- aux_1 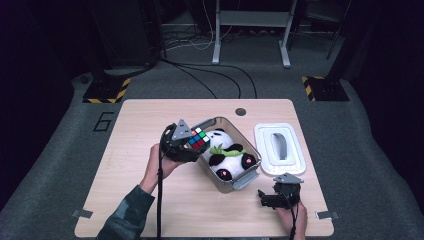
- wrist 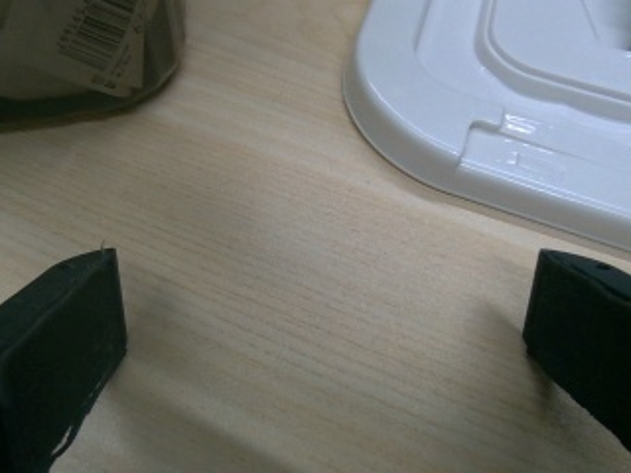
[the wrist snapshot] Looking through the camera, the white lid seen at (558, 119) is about 12.1 centimeters away.
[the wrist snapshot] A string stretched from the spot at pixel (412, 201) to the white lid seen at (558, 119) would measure 4.6 centimeters.
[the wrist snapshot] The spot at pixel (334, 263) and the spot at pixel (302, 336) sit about 2.0 centimeters from each other.
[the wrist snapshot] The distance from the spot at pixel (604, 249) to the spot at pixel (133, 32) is 13.3 centimeters.
